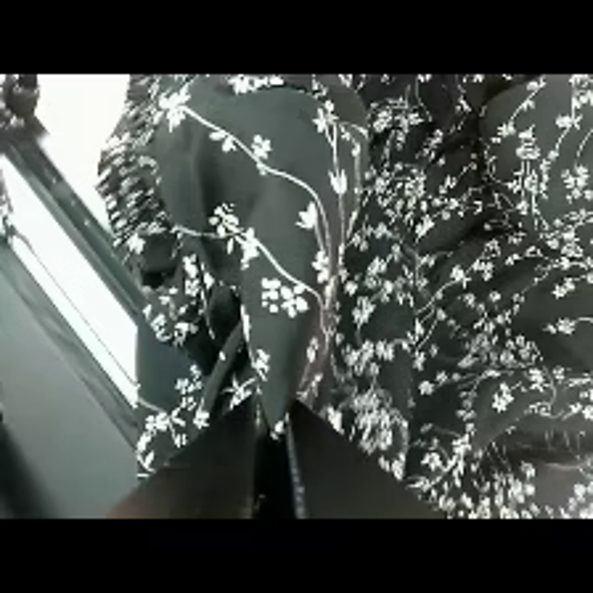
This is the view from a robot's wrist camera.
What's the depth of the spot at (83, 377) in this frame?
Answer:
Around 47.8 centimetres.
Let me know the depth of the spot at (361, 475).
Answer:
Roughly 12.0 centimetres.
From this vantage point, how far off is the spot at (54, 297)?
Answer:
Approximately 48.4 centimetres.
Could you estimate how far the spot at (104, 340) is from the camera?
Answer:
Somewhere near 47.7 centimetres.
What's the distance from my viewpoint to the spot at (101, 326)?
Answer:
It's about 47.7 centimetres away.
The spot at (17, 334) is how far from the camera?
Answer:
Close to 49.2 centimetres.
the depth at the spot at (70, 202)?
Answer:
The camera is 47.3 centimetres from the spot at (70, 202).
